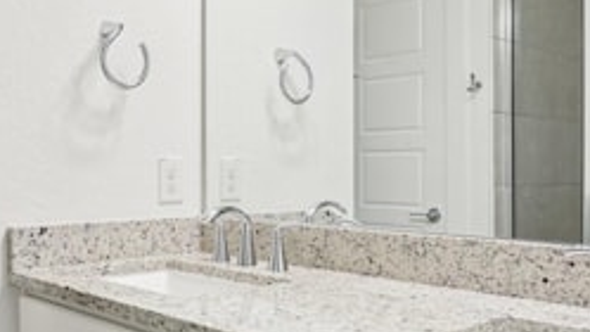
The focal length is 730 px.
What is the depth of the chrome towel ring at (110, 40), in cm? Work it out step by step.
Endpoints: (122, 22), (122, 90)
Real size ≈ 16.5 cm
Size in the image = 90 - 22 = 68 px
Distance = focal length · real size / size in the image = 730 · 16.5 / 68 = 177.1 cm
